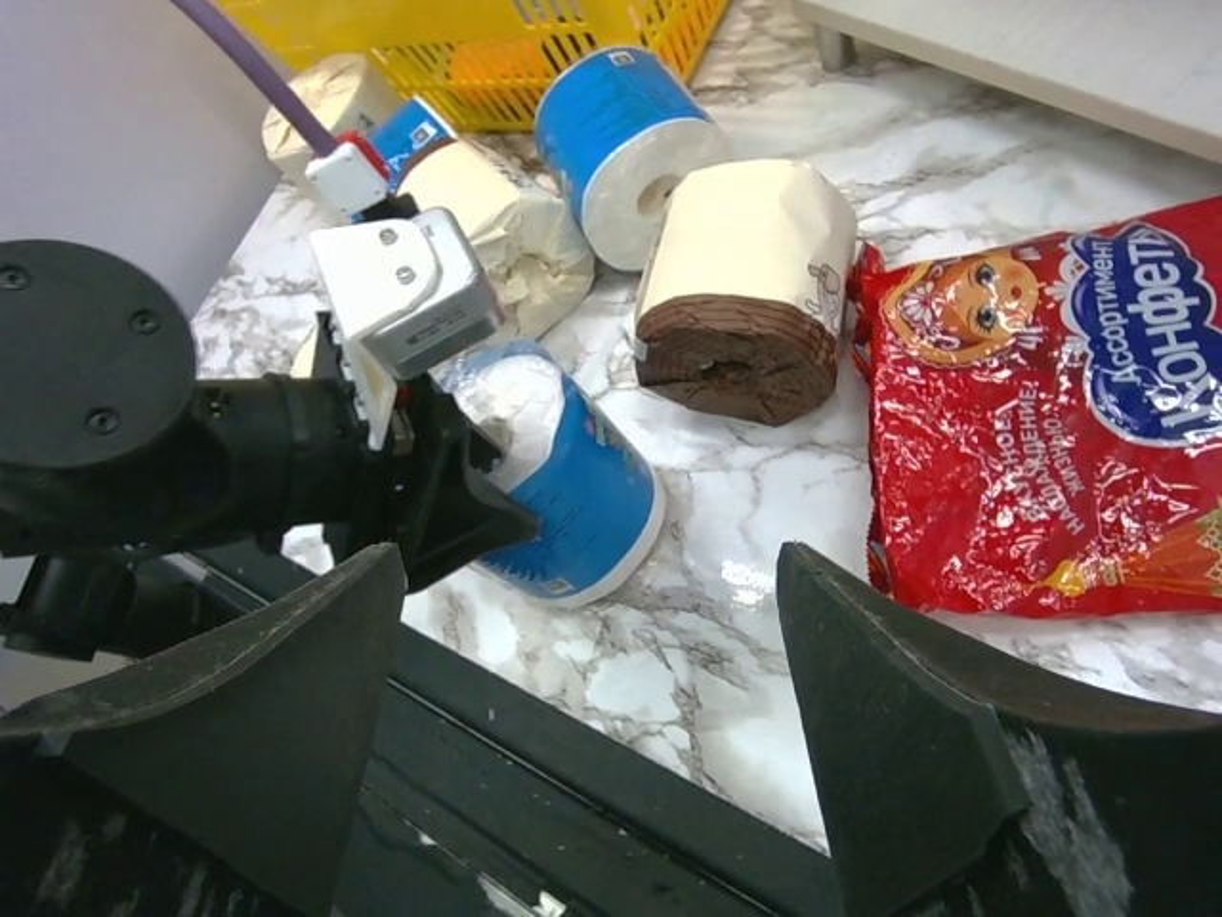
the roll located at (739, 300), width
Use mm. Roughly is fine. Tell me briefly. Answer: Measured across, the roll located at (739, 300) comes to 105 mm.
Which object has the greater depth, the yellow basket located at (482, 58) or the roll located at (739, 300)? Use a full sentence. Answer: For the yellow basket located at (482, 58) versus the roll located at (739, 300), the deeper object is the yellow basket.
